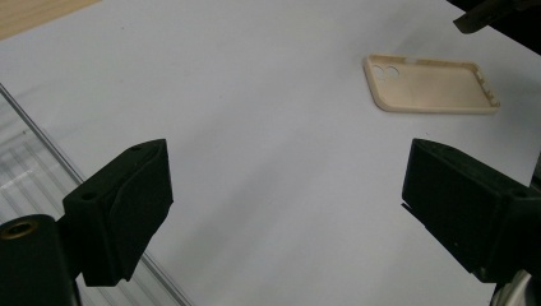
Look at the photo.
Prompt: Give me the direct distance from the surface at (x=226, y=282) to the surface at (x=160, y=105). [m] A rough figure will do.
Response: 0.17 m

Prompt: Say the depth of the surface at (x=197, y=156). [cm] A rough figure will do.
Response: 25 cm

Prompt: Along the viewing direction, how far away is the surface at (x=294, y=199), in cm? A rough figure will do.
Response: 25 cm

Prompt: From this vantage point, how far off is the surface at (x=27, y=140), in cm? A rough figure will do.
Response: 23 cm

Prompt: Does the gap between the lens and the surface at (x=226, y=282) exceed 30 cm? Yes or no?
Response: no

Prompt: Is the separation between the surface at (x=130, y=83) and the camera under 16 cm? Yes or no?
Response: no

